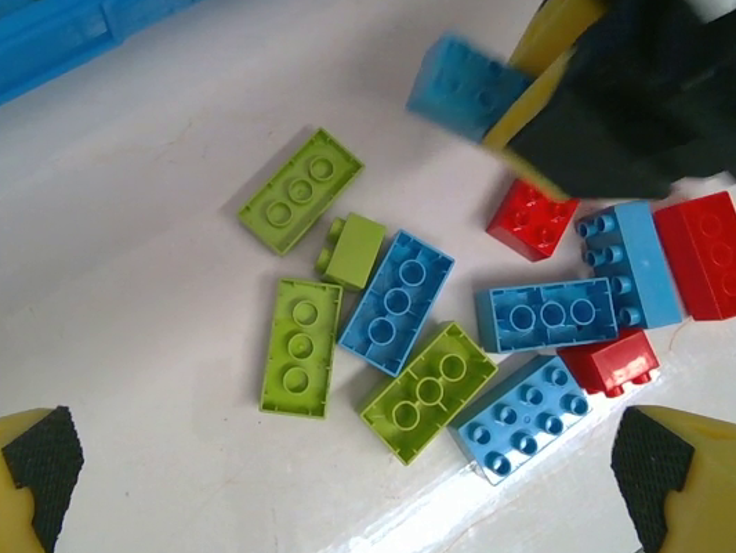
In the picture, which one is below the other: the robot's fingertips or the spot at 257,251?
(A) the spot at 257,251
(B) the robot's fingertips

B

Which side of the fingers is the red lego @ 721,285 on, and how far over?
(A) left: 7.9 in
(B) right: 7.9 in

B

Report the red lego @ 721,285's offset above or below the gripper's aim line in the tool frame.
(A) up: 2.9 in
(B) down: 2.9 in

B

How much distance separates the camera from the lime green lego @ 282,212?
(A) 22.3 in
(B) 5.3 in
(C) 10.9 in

C

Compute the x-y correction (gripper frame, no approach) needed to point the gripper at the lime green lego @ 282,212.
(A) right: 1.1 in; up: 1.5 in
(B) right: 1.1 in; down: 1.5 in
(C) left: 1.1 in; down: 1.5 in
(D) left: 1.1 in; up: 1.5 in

C

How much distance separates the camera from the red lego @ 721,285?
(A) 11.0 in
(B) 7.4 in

A

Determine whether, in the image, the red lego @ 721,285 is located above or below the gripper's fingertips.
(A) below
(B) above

B

